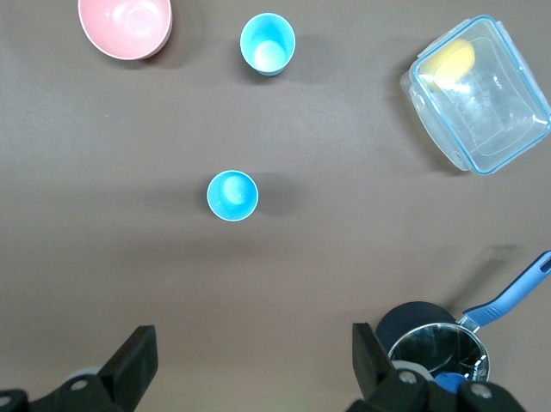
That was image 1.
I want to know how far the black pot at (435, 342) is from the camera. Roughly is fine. Approx. 58 cm.
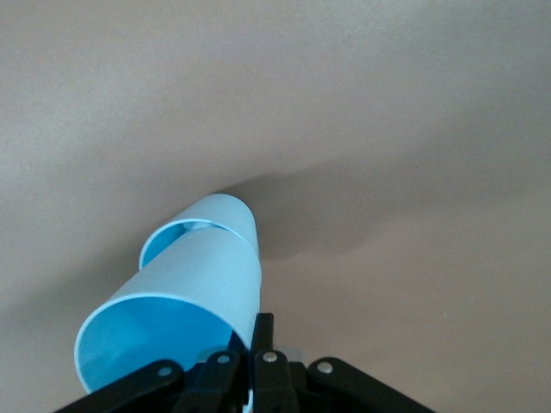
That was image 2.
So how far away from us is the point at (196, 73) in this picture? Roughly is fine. Approx. 24 cm.
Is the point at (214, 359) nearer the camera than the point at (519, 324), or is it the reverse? The point at (214, 359).
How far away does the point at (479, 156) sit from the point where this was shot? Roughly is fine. Approx. 27 cm.
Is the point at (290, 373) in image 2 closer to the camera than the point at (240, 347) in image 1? Yes.
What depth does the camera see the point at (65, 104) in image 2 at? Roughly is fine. Approx. 25 cm.
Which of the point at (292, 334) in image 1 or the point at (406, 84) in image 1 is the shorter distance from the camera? The point at (406, 84) in image 1.
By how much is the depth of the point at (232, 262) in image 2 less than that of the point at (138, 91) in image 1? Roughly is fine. 39 cm.
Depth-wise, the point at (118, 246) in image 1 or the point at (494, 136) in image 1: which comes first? The point at (494, 136) in image 1.
